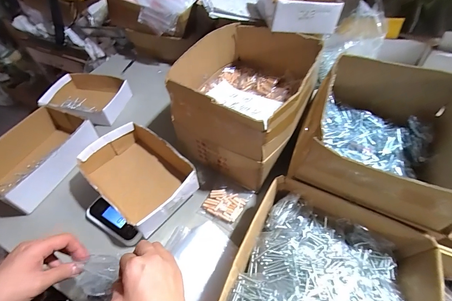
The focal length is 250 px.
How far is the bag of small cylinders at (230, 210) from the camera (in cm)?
56.9
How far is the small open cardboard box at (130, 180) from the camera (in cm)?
56.6
